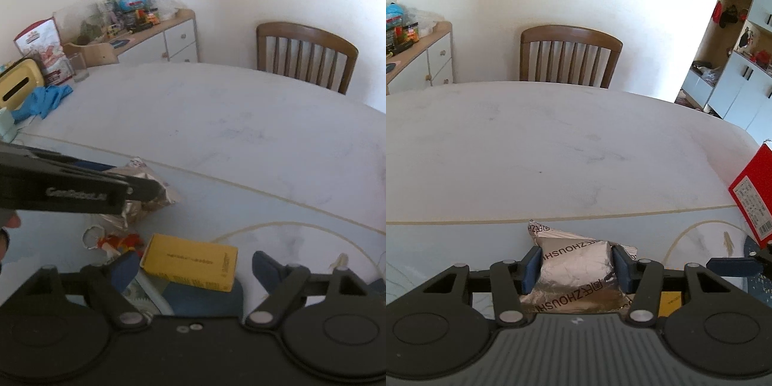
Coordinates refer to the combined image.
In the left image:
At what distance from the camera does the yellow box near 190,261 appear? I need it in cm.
14.7
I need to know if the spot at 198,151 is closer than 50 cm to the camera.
Yes
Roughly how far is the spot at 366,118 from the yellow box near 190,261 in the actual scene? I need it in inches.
15.7
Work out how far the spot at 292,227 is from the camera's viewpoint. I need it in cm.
20.2
